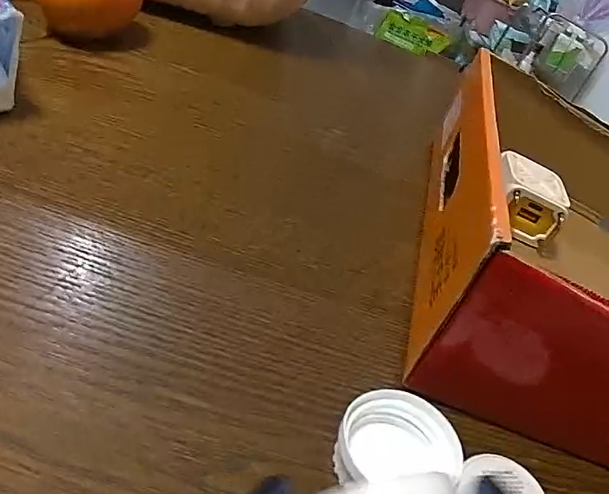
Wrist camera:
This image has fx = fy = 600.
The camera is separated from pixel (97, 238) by 22.2 centimetres.
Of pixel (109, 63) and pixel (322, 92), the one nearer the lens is pixel (109, 63).
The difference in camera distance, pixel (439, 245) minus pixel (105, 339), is 5.9 centimetres.
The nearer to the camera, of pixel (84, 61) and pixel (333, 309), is pixel (333, 309).
